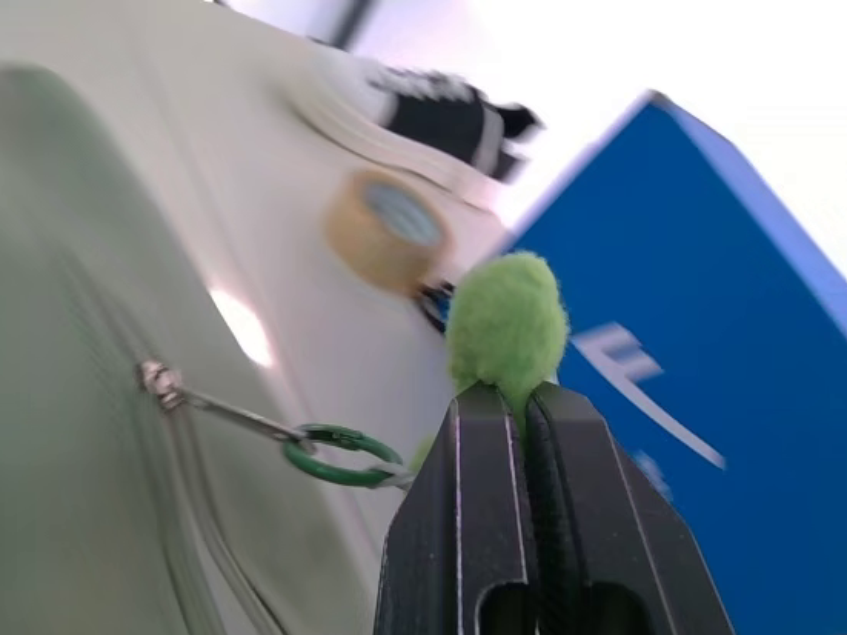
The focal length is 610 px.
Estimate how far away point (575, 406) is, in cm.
8.4
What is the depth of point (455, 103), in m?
0.525
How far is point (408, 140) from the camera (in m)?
0.517
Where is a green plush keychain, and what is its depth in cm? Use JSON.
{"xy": [506, 322], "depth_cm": 9.1}
